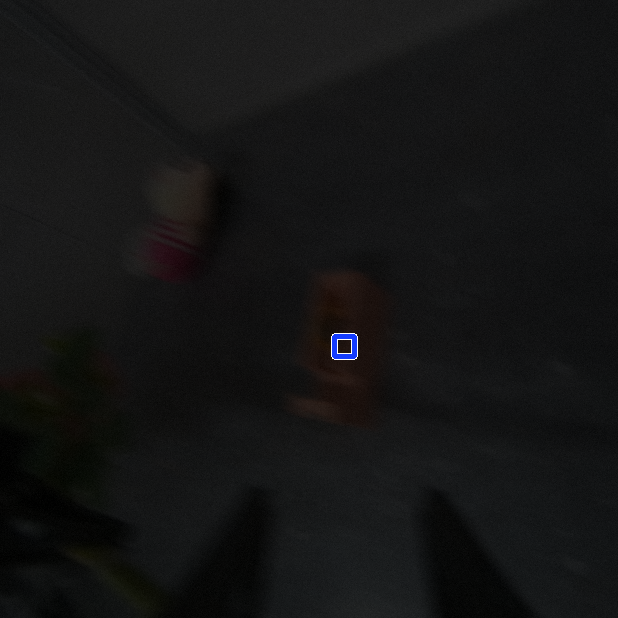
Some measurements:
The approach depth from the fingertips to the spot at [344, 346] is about 6.5 inches.
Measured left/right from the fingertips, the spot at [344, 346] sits 0.3 inches left.
